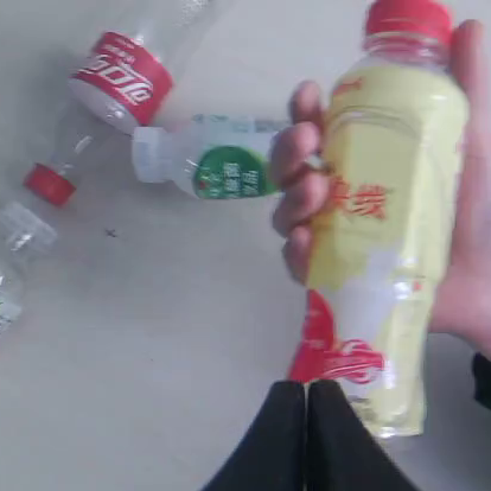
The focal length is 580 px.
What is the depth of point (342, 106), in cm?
22.7
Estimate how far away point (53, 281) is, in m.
0.447
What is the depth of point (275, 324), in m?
0.449
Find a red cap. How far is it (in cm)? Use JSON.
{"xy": [408, 19], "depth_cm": 23.8}
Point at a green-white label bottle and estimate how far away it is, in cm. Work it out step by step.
Location: (216, 167)
Endpoints: (210, 115), (210, 198)
Size in pixels = 198 - 115 = 83 px
True size ≈ 5.8 cm
Depth = focal length * true size / size in pixels = 580 * 5.8 / 83 = 40.5 cm
